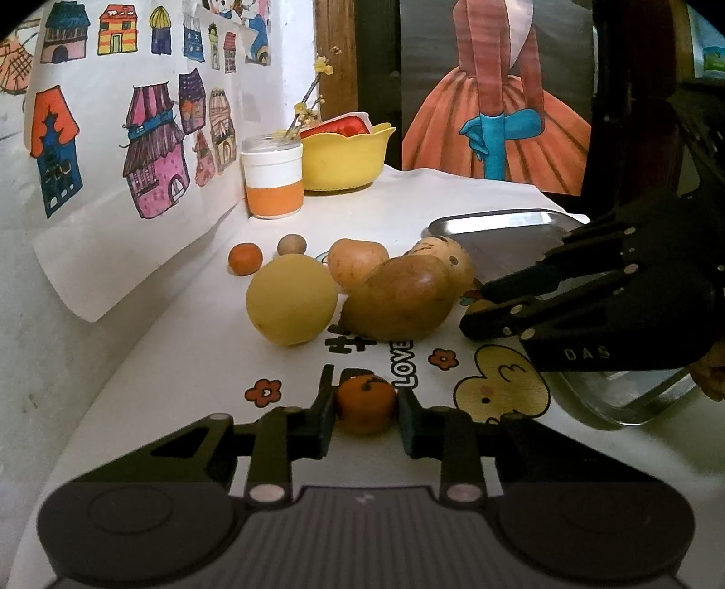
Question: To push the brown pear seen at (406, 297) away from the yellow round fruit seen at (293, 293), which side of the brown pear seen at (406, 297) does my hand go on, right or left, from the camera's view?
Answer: left

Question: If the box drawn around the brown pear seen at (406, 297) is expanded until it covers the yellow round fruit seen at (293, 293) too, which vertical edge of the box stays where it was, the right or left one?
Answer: right

